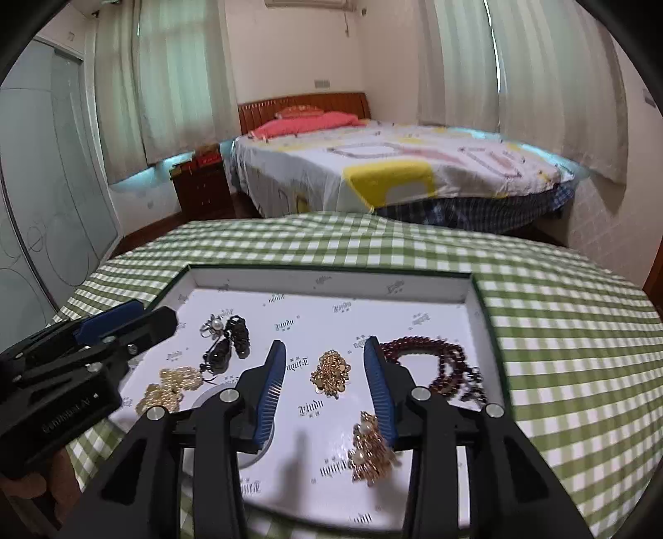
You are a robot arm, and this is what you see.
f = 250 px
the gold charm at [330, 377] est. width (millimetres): 26
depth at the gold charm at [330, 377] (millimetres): 187
